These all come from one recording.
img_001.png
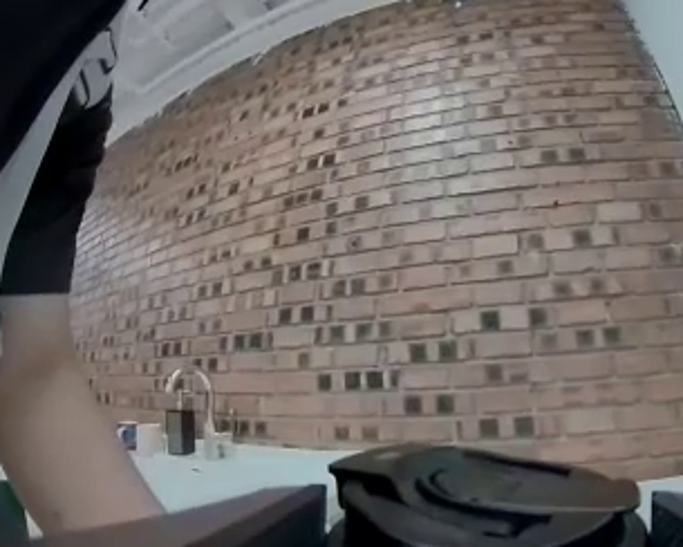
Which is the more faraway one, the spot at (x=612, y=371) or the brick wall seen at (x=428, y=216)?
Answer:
The brick wall seen at (x=428, y=216)
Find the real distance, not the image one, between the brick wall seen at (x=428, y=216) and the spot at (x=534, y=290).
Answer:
32.9 cm
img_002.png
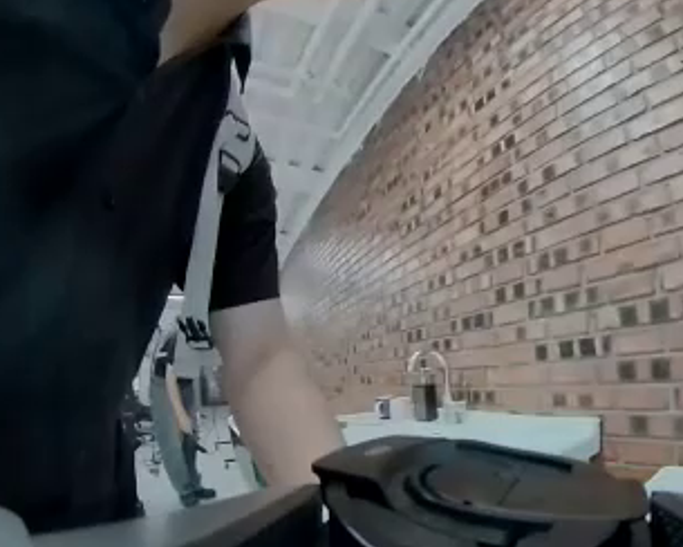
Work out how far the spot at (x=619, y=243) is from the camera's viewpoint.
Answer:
55.8 cm
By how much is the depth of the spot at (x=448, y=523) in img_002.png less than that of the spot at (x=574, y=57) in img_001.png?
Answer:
71.4 cm
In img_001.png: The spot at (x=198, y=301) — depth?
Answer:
120.6 cm
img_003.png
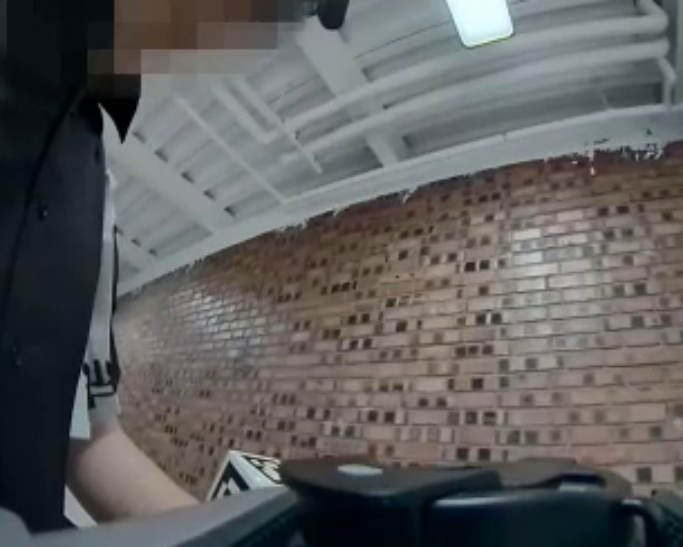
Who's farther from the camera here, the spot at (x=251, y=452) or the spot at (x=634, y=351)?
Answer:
The spot at (x=251, y=452)
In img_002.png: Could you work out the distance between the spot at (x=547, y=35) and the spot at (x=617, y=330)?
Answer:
93.8 cm
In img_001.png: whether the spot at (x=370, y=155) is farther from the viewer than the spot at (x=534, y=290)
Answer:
Yep
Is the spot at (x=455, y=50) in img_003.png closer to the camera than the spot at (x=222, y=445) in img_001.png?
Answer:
Nope
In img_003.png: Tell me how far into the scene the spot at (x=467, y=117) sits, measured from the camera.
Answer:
181.9 cm
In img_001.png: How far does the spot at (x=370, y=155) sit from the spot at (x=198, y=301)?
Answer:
73.3 cm
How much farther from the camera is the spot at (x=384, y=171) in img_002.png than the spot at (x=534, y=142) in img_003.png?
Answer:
47.6 cm
